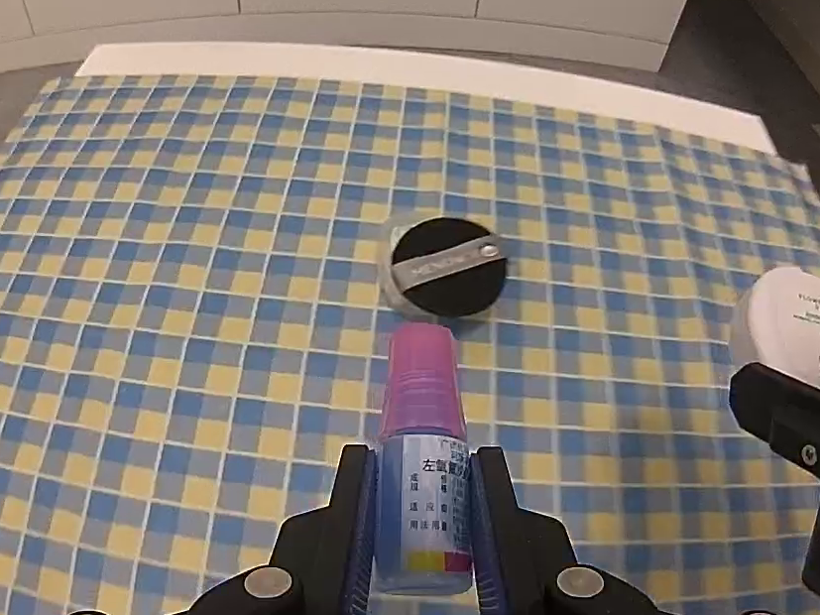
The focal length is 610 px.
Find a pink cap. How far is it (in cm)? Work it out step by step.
Position in the image: (421, 364)
Endpoints: (387, 380), (456, 380)
Size in the image = 456 - 387 = 69 px
Physical size ≈ 1.5 cm
Distance from the camera = focal length · physical size / size in the image = 610 · 1.5 / 69 = 13.3 cm
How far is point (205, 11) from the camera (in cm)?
104.7
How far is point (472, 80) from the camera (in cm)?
40.2
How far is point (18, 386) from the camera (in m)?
0.25
